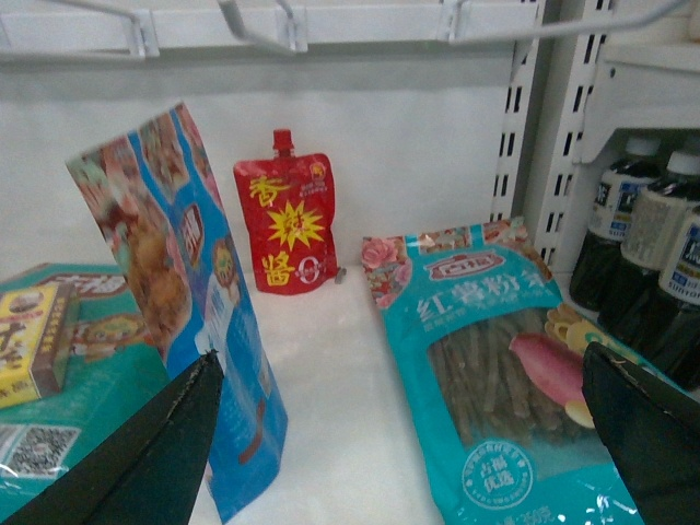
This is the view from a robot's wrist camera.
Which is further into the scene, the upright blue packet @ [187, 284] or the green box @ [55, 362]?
The green box

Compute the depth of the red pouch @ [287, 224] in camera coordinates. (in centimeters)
46.5cm

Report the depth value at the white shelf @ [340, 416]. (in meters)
0.341m

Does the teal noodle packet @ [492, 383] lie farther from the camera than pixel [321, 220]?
No

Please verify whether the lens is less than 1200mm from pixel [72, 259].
Yes

